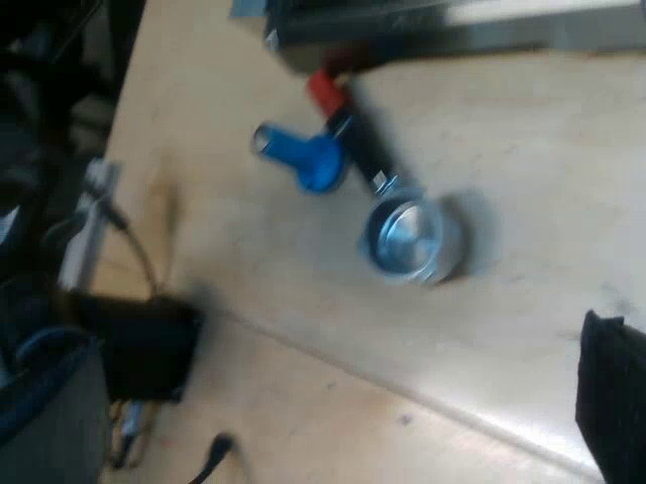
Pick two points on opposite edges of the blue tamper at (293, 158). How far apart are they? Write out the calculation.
True size ≈ 7.3 cm
Endpoints: (254, 151), (345, 168)
Size in pixels = √((345 − 254)² + (168 − 151)²) = 93 px
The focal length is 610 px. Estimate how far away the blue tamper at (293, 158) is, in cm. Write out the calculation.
Depth = focal length × true size ÷ size in pixels = 610 × 7.3 ÷ 93 = 47.9 cm
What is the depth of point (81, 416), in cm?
9.5
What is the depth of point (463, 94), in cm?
42.4
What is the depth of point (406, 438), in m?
0.400
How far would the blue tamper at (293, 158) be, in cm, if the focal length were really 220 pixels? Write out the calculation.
Depth = focal length × true size ÷ size in pixels = 220 × 7.3 ÷ 93 = 17.3 cm
